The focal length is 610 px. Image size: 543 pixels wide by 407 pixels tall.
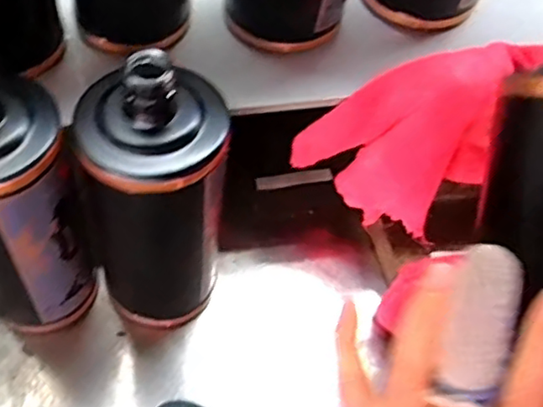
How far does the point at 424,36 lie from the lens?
45.3 cm

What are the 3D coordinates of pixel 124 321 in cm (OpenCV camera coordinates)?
(-10.6, 8.5, 42.1)

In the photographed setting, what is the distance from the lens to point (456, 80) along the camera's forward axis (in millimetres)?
387

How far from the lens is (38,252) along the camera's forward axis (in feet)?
1.085

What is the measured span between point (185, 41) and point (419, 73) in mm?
153

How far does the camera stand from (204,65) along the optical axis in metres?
0.427

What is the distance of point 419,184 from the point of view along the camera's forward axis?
420 millimetres

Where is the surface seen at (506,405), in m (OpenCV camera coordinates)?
(0.089, 0.080, 0.257)

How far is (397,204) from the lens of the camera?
0.432 metres

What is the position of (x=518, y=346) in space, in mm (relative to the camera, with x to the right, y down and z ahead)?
(91, 56, 256)

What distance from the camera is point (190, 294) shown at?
0.410 m

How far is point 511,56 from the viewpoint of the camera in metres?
0.408

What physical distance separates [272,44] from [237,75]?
0.033m

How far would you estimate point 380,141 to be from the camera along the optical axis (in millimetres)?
416
